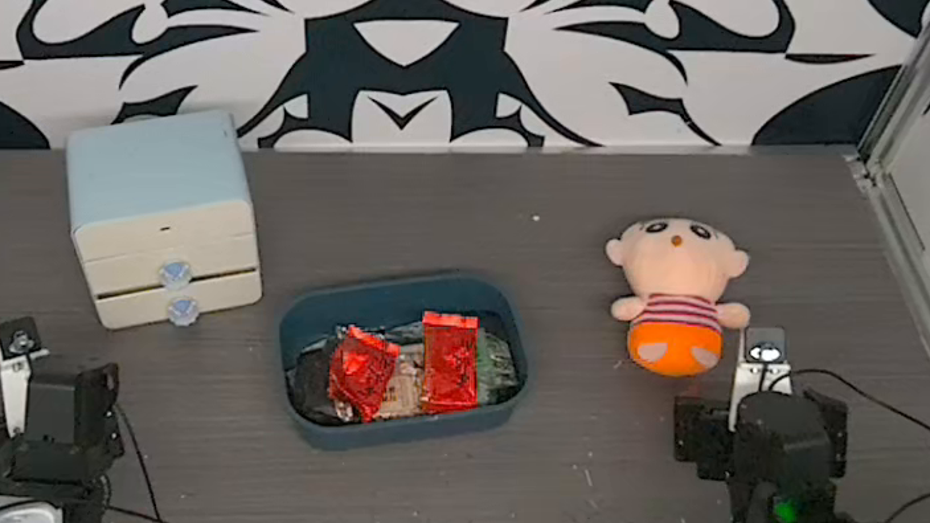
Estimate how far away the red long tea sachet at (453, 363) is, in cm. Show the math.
Physical size ≈ 10.1 cm
Edges: (453, 314), (453, 412)
Size in pixels = 412 - 314 = 98 px
Focal length ≈ 1000 px
Distance from the camera = focal length × physical size / size in pixels = 1000 × 10.1 / 98 = 103.1 cm
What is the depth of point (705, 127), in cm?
125.0
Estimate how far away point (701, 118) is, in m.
1.24
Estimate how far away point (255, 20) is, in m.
1.12
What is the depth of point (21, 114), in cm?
122.0
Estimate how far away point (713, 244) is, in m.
1.03
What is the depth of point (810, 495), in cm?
72.7
